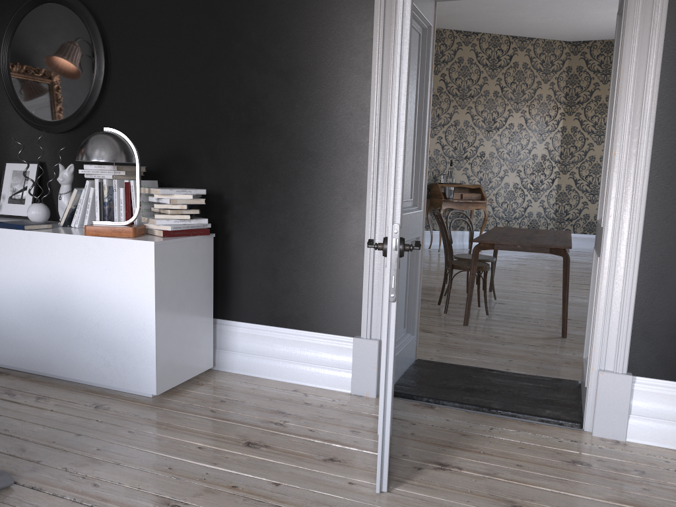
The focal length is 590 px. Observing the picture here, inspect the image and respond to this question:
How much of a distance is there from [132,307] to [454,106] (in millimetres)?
8679

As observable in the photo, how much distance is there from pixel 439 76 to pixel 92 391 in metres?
8.81

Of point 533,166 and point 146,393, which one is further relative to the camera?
point 533,166

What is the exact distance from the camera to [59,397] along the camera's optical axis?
322 cm

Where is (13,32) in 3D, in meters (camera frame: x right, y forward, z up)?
(-2.23, 4.02, 1.60)

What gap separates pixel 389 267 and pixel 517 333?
3.08 meters

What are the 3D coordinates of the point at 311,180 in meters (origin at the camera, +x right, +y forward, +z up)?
(-0.15, 3.39, 0.49)

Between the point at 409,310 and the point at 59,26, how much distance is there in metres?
2.99

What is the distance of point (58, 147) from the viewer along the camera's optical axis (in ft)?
13.3

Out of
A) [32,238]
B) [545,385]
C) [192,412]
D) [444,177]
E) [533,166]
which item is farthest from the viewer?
[533,166]

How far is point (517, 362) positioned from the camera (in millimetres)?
4124

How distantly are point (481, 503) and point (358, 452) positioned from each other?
622 millimetres

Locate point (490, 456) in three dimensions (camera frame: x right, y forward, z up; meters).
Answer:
(0.70, 2.70, -0.88)

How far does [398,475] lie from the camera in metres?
2.49

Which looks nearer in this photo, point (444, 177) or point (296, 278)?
point (296, 278)

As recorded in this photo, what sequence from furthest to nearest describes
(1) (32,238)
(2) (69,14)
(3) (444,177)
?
(3) (444,177), (2) (69,14), (1) (32,238)

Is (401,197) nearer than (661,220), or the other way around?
(401,197)

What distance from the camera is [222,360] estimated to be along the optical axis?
3.73 metres

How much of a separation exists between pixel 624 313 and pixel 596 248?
0.56 metres

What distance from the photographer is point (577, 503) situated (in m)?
2.33

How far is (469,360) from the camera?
413cm

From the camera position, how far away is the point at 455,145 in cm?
1072

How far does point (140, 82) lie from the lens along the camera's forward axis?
147 inches
